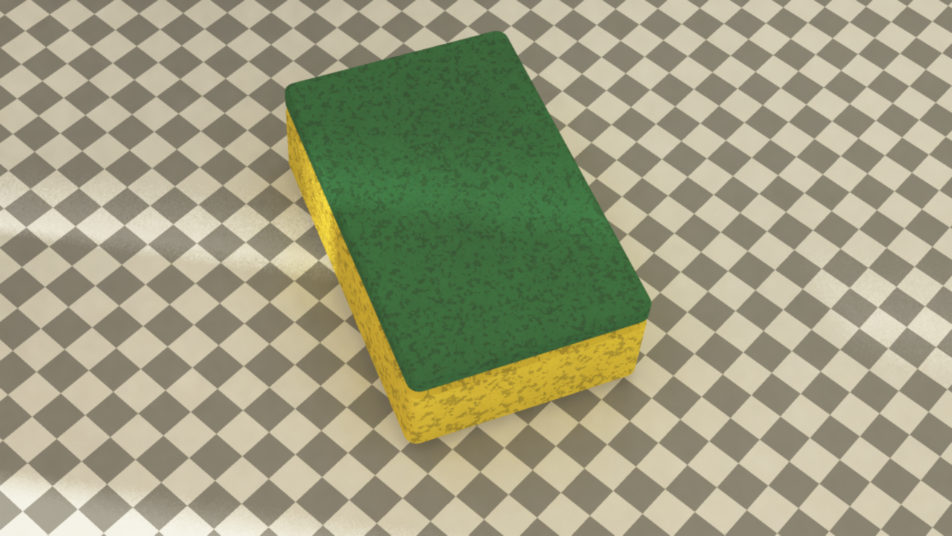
The distance separating the sponge located at column 462, row 234 and pixel column 600, row 199 is roughly 57mm.
The sponge located at column 462, row 234 is at a depth of 361mm.
Pixel column 370, row 192 is at a depth of 366mm.
